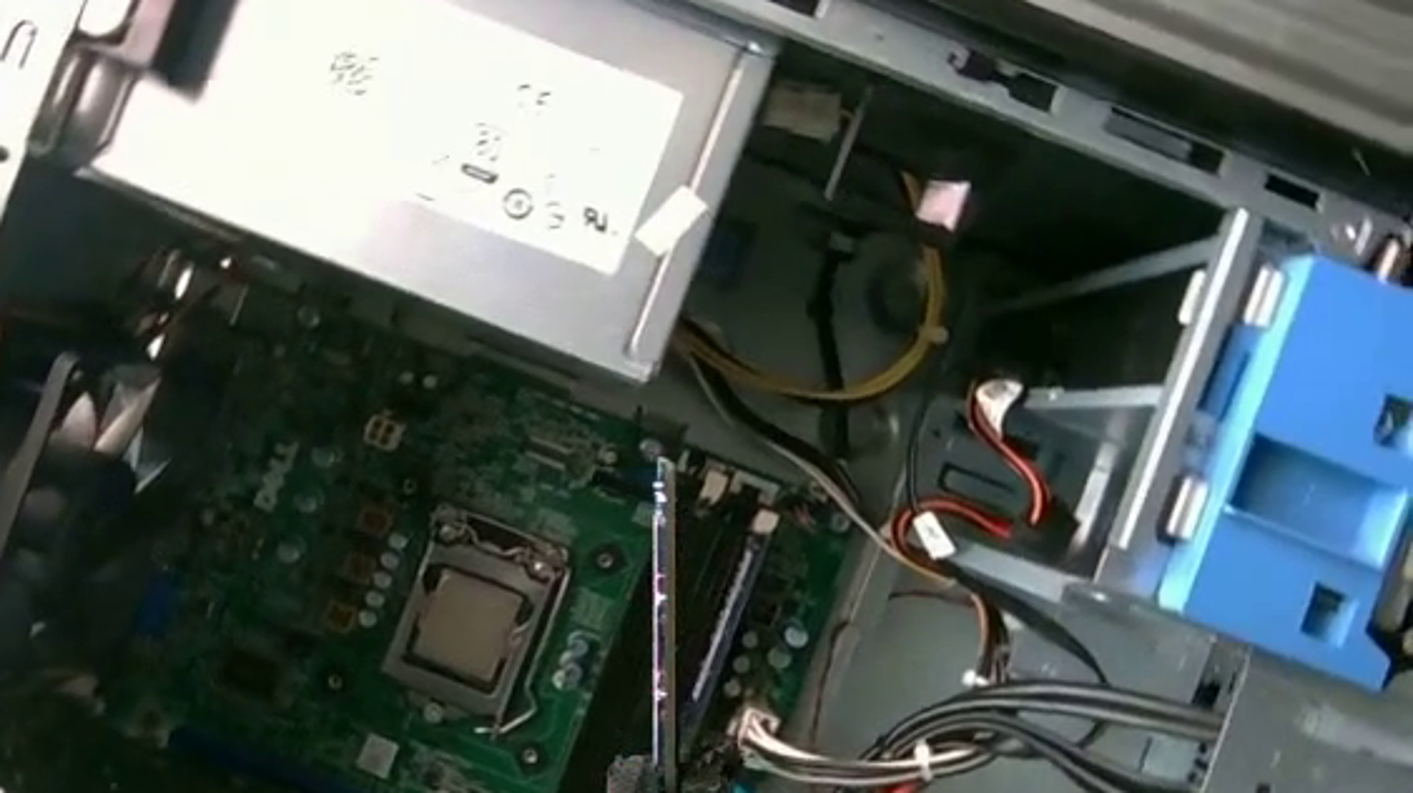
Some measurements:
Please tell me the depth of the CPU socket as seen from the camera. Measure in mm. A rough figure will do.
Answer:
351
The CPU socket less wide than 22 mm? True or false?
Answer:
False
